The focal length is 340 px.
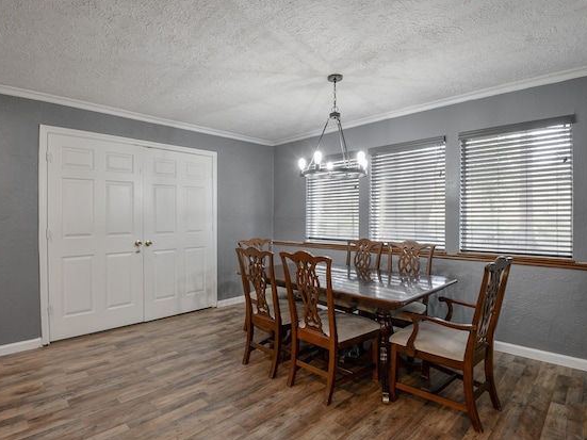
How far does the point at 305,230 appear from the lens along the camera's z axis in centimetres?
514

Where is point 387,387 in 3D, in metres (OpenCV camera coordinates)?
(0.68, 1.21, 2.42)

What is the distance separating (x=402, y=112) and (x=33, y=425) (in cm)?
430

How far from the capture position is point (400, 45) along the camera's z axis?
245 centimetres

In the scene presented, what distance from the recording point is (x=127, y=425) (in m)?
2.12

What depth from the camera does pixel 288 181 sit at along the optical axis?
212 inches

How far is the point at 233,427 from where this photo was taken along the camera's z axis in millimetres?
2096

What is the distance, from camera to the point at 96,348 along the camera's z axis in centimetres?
334

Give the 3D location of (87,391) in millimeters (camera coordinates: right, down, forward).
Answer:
(-1552, 1294, 2530)

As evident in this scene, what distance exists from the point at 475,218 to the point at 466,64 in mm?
1519

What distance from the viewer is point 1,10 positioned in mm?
2020

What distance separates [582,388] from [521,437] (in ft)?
3.31

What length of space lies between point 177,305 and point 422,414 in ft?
10.8

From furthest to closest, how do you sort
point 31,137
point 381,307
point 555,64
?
point 31,137 → point 555,64 → point 381,307

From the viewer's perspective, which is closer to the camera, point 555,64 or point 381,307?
point 381,307

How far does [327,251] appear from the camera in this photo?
4.79m

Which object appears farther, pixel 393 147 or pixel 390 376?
pixel 393 147

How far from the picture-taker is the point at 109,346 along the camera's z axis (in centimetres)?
340

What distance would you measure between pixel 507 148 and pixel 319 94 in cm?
192

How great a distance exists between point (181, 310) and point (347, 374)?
274cm

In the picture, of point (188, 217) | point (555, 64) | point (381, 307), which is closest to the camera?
point (381, 307)

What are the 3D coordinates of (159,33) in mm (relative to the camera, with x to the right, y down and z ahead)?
(-915, -1273, 2285)

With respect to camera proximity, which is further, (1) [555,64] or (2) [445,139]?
(2) [445,139]
